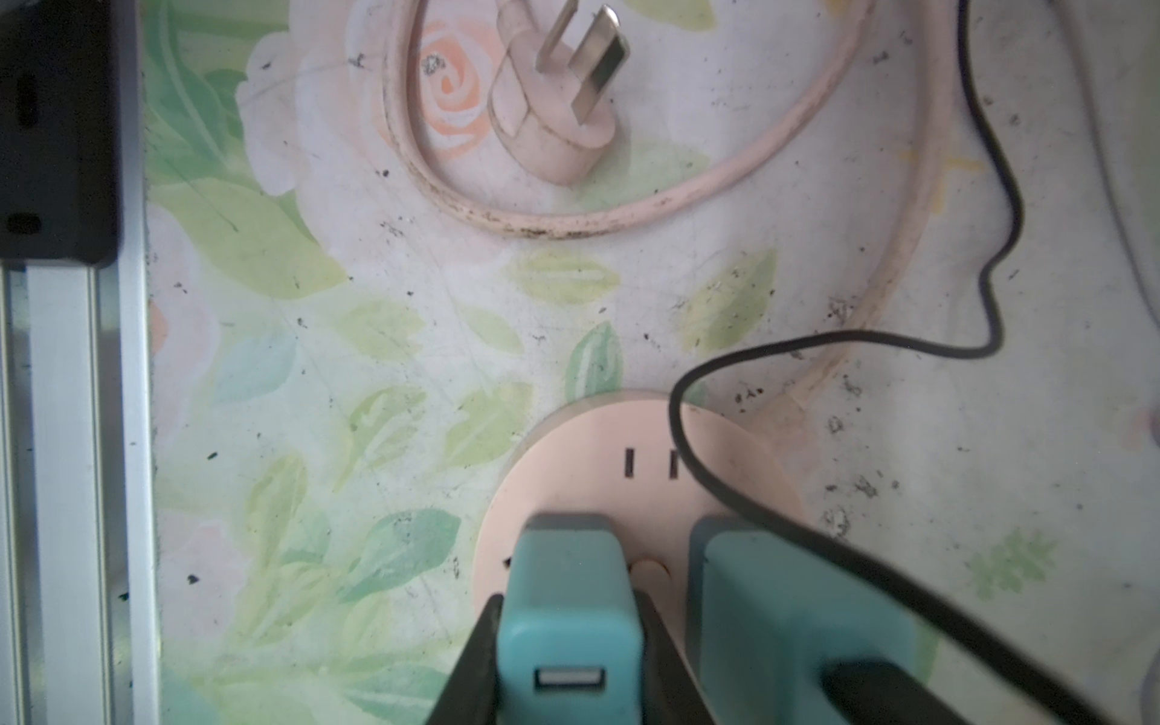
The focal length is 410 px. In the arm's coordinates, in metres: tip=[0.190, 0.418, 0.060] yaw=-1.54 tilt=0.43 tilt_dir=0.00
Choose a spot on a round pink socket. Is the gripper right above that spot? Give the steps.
Round pink socket: pixel (627, 432)
Spot straight below the gripper: (564, 615)
Gap right in the picture ≈ 0.018 m
Gap up in the picture ≈ 0.036 m
Picture right, in the arm's axes = (cos(yaw), sin(yaw)) = (cos(-1.54), sin(-1.54)) = (0.031, -1.000)
Picture up, in the arm's axes = (-sin(yaw), cos(yaw)) = (1.000, 0.031)
Move = gap right × picture right + gap up × picture up = 0.018 × (0.031, -1.000) + 0.036 × (1.000, 0.031) = (0.037, -0.017) m
Target = tip + move = (0.190, 0.418) + (0.037, -0.017) = (0.227, 0.401) m
Length of the move = √(0.037² + (-0.017)²) = 0.041 m
Lined up (within 0.02 m)? 0.041 ≥ 0.02, so no
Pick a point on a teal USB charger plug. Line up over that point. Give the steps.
Teal USB charger plug: pixel (568, 583)
Spot straight below the gripper: (564, 615)
Gap right in the picture ≈ 0.000 m
Gap up in the picture ≈ 0.014 m
Picture right, in the arm's axes = (cos(yaw), sin(yaw)) = (cos(-1.54), sin(-1.54)) = (0.031, -1.000)
Picture up, in the arm's axes = (-sin(yaw), cos(yaw)) = (1.000, 0.031)
Move = gap right × picture right + gap up × picture up = 0.000 × (0.031, -1.000) + 0.014 × (1.000, 0.031) = (0.014, 0.000) m
Target = tip + move = (0.190, 0.418) + (0.014, 0.000) = (0.204, 0.418) m
Length of the move = √(0.014² + 0.000²) = 0.014 m
Already lined up (within 0.02 m)? 0.014 < 0.02, so yes
